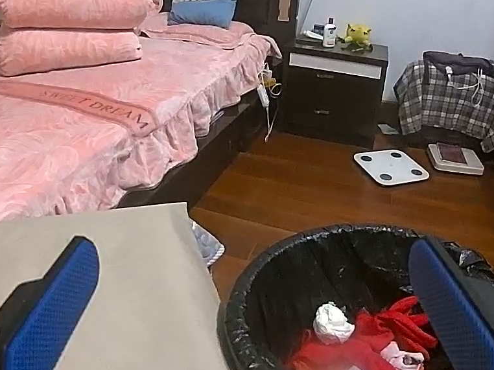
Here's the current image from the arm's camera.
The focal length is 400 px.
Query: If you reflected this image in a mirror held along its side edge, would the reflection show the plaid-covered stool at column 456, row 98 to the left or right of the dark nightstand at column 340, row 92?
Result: left
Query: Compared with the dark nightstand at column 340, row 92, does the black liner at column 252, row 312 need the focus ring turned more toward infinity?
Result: no
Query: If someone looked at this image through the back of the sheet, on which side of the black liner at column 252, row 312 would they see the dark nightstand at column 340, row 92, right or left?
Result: left
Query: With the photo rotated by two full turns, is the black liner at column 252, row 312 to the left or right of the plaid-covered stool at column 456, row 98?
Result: left
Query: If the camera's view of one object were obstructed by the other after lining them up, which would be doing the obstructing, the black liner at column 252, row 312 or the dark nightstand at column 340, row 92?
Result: the black liner
